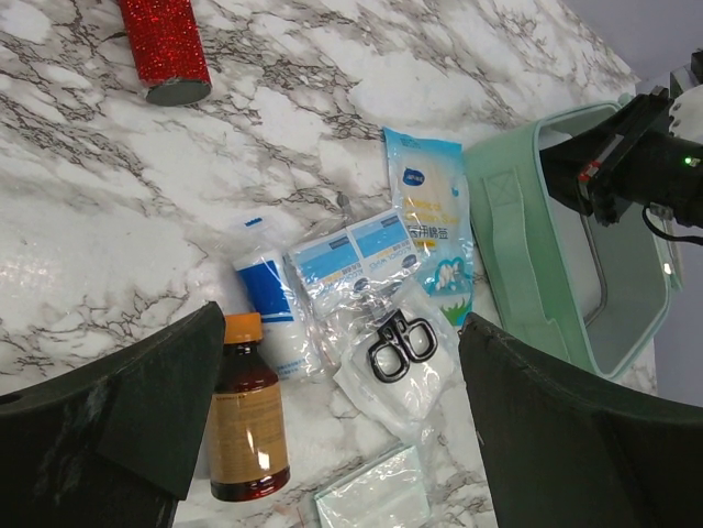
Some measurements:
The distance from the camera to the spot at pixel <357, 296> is 31.5 cm.
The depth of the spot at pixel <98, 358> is 22.9 cm.
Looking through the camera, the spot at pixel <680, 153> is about 31.9 cm away.
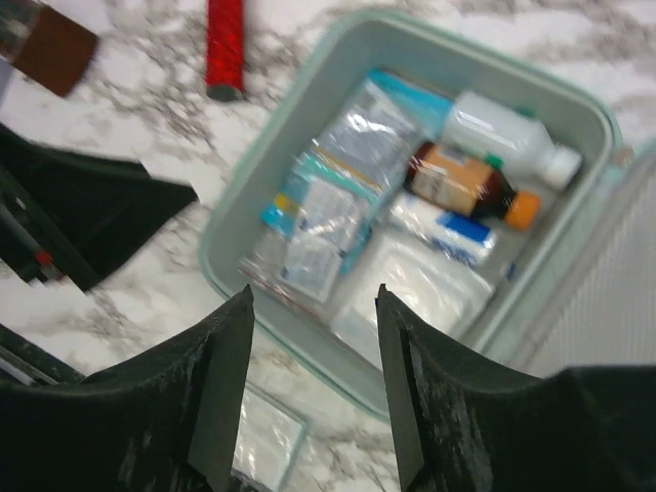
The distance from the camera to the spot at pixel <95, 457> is 5.6 cm.
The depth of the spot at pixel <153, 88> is 47.5 cm.
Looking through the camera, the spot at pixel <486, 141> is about 30.3 cm away.
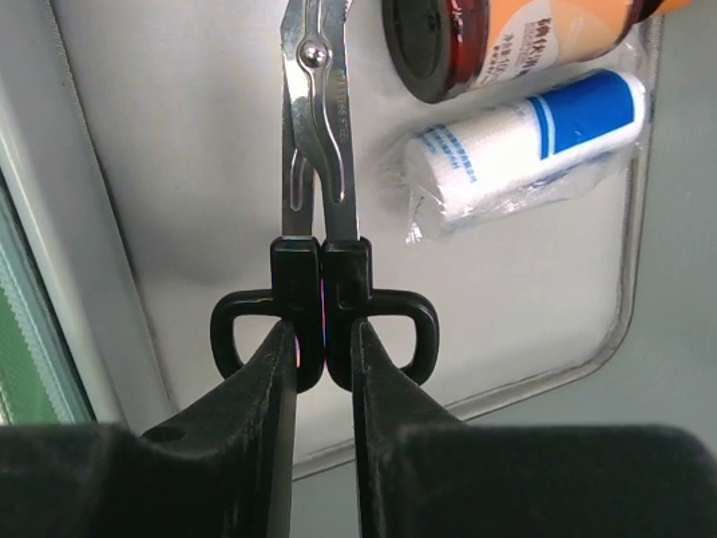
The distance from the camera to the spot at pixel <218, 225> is 17.2 cm.
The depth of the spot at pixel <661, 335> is 23.2 cm.
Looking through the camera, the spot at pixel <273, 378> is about 10.1 cm away.
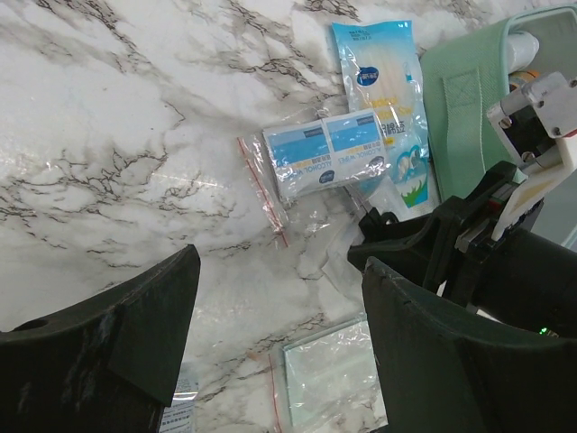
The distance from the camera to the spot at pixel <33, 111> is 17.8 cm.
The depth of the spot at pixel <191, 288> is 15.9 cm.
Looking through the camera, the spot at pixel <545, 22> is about 40.4 cm away.
